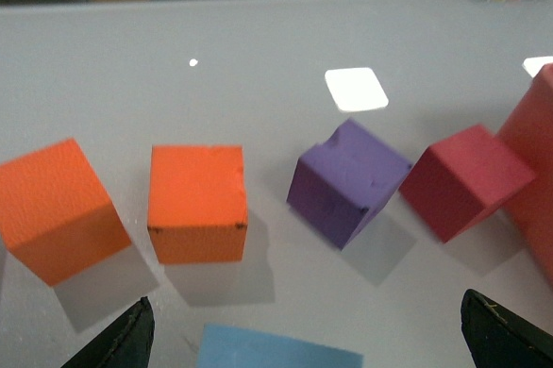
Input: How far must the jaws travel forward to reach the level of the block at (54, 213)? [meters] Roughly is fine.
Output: 0.11 meters.
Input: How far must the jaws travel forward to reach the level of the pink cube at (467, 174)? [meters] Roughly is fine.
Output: 0.16 meters.
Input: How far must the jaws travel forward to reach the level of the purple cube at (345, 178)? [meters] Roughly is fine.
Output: 0.15 meters.
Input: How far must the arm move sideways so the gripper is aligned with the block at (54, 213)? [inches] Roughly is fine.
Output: 5 inches to the left to line up with the block at (54, 213).
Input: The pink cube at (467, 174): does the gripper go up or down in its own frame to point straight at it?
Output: To aim directly at the pink cube at (467, 174), the end effector must shift, in its own frame, down.
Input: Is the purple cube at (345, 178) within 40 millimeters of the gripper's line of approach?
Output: nope
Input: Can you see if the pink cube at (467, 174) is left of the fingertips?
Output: nope
